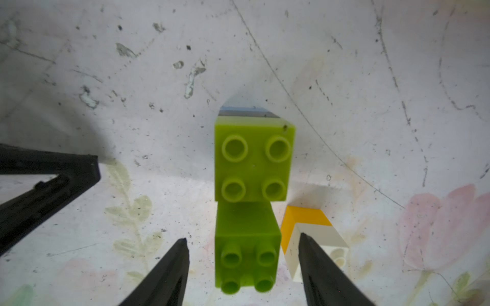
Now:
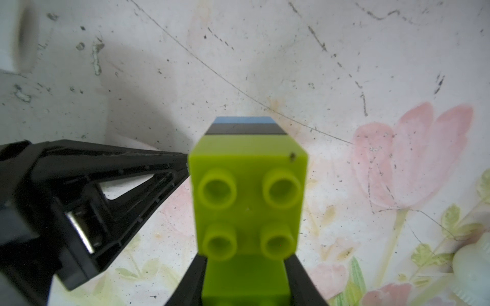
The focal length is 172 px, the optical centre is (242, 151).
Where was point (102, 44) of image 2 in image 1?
[203, 69]
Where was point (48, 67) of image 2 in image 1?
[132, 76]
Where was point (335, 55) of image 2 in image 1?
[416, 130]
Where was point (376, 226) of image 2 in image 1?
[401, 283]
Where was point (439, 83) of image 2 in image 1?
[486, 171]
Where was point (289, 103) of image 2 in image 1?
[365, 163]
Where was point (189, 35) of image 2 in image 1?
[296, 82]
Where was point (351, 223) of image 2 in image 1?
[381, 279]
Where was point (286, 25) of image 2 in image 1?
[385, 96]
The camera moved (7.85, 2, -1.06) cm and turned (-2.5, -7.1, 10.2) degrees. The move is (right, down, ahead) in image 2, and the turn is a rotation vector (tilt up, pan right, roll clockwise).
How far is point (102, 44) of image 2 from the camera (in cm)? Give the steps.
Match in image 1: (203, 69)
Lens distortion: small, but non-square pixels can throw off triangulation
Depth by eye ≈ 12.0 cm
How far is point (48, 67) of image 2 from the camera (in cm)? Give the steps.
Match in image 1: (132, 76)
Lens distortion: small, but non-square pixels can throw off triangulation
Depth by eye ≈ 12.4 cm
